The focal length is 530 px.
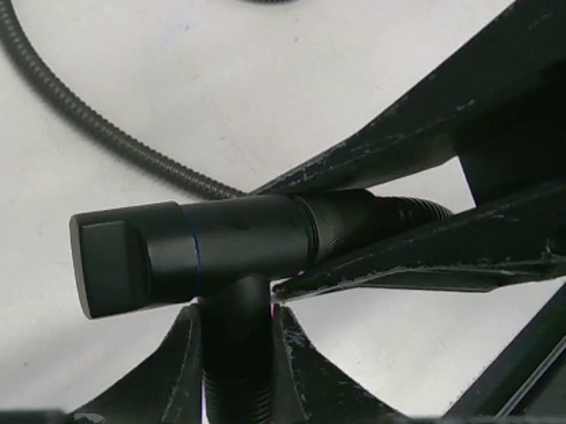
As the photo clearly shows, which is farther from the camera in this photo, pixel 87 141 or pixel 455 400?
pixel 455 400

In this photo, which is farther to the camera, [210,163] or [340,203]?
[210,163]

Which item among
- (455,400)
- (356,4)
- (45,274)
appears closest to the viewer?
(45,274)

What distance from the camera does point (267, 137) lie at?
1.127 feet

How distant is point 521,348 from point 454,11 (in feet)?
0.87

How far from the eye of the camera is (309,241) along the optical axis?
136 mm

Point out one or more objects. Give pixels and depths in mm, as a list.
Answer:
- small black T-shaped fitting (217, 249): 123 mm

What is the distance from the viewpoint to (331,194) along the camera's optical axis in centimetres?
14.9

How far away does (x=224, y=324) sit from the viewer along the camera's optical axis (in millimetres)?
129

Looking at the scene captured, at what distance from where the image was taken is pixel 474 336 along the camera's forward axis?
1.179 feet

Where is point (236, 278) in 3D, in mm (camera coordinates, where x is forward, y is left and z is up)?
(127, 11, -16)

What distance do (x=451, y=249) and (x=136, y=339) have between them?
194mm

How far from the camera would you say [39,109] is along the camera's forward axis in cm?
29.1

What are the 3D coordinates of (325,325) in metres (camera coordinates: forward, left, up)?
(0.319, -0.026, -0.069)

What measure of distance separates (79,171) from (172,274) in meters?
0.19

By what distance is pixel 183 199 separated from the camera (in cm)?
30.9

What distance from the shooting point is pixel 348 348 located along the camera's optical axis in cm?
32.1

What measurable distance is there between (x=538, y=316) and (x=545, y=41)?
314 mm
